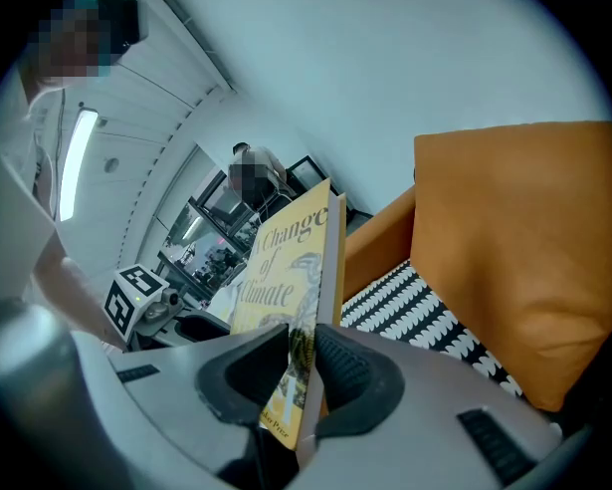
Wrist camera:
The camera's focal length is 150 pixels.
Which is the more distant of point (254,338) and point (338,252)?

point (338,252)

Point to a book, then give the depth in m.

(286,279), 0.132 meters

